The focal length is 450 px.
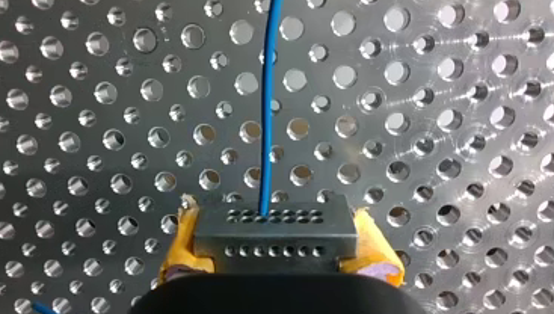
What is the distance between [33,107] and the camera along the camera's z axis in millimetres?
196

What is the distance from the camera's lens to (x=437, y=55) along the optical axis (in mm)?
179

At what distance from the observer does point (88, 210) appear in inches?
8.08

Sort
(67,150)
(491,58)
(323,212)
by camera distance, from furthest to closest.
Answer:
(67,150), (491,58), (323,212)

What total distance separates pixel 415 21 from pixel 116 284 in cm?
17.6

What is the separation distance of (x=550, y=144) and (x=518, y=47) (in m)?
0.041

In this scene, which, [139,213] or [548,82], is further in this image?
[139,213]

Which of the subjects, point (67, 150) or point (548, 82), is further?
point (67, 150)

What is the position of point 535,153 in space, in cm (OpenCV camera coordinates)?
(10.3, -0.1, 18.5)

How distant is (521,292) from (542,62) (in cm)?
9.7

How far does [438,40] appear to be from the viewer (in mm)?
177

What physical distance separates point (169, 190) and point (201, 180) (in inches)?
0.60

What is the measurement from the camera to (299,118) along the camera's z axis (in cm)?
18.9

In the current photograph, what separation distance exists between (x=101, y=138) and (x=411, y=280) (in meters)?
0.149

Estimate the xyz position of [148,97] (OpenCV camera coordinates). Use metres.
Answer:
(-0.054, -0.025, 0.192)

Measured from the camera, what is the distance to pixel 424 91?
183mm

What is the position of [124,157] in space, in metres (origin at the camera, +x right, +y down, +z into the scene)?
(-0.067, 0.000, 0.198)

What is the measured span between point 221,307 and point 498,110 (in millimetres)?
148

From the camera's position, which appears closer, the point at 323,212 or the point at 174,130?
the point at 323,212

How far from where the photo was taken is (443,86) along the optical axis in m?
0.181

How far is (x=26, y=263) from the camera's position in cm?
21.4

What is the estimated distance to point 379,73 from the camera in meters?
0.182

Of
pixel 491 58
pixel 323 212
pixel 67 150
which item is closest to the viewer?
pixel 323 212
